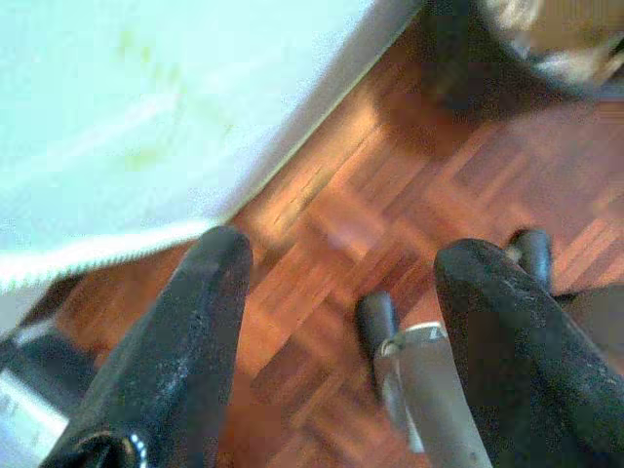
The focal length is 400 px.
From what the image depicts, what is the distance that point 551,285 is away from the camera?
2.152 ft

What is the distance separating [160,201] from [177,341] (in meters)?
0.270

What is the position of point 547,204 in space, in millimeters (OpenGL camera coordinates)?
(393, 49, -653)

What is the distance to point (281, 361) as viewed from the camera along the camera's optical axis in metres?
0.698

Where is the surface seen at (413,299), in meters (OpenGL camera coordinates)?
(0.173, -0.113, -0.673)

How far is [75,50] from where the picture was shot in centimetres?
13.6

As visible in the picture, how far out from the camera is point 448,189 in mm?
657

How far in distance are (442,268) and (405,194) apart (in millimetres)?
578

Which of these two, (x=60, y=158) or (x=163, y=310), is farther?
(x=60, y=158)

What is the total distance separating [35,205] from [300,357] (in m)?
0.567

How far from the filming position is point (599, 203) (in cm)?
64.9

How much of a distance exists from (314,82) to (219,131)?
0.166 m

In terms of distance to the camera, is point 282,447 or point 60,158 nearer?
point 60,158

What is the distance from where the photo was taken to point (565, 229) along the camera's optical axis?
2.151ft

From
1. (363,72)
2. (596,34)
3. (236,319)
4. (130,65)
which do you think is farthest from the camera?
(363,72)

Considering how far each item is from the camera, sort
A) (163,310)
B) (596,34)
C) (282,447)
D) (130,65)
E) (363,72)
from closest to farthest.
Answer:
(163,310), (130,65), (596,34), (363,72), (282,447)

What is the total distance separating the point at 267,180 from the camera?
2.179 feet

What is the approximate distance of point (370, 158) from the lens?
0.656 metres

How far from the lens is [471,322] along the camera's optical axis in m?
0.082

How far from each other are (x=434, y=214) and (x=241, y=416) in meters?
0.496

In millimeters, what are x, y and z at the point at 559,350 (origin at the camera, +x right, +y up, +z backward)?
(39, -18, -61)

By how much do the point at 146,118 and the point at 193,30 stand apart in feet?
0.171
